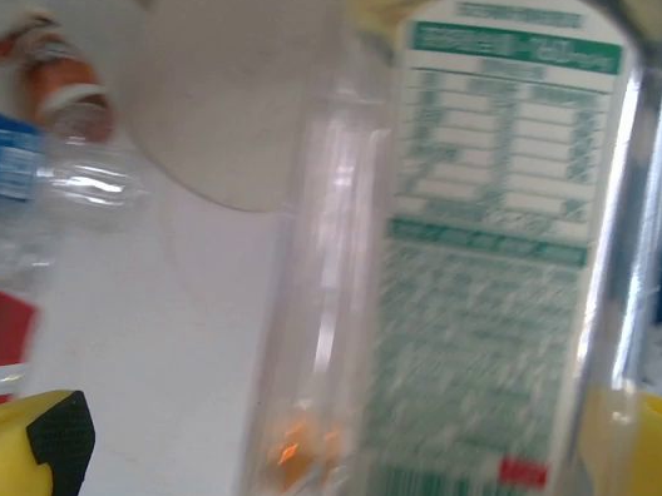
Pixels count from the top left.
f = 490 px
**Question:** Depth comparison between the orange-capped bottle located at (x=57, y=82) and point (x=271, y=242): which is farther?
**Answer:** point (x=271, y=242)

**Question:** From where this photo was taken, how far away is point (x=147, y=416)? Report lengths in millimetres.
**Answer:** 313 mm

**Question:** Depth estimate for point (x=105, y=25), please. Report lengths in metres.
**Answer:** 0.53 m

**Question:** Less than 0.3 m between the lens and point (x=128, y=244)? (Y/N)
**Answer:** N

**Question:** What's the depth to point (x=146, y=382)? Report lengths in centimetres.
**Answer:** 32 cm

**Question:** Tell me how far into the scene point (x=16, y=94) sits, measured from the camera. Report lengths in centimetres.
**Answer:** 38 cm

